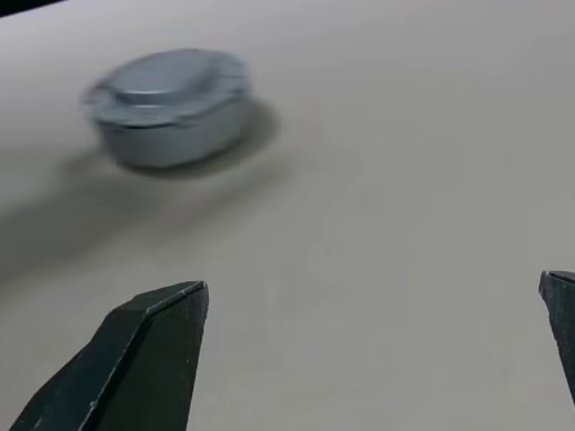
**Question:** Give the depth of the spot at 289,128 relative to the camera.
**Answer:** Roughly 306 mm.

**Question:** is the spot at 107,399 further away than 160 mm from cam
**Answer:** No.

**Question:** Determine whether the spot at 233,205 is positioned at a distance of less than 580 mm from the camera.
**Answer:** Yes.

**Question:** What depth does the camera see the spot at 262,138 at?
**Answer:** Roughly 300 mm.

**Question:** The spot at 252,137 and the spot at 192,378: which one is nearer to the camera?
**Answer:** The spot at 192,378.

